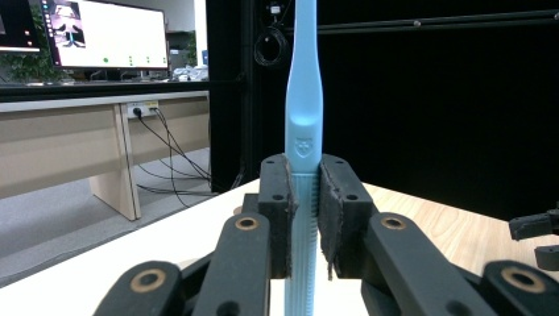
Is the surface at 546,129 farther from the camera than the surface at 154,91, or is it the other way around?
surface at 154,91

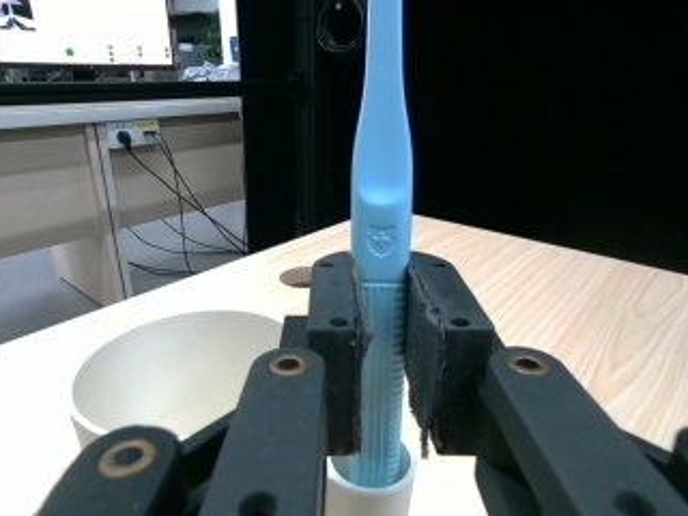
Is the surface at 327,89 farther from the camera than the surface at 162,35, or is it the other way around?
surface at 162,35

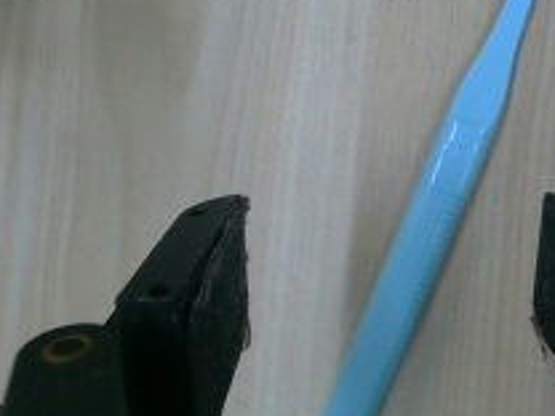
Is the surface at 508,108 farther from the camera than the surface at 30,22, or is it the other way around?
surface at 30,22

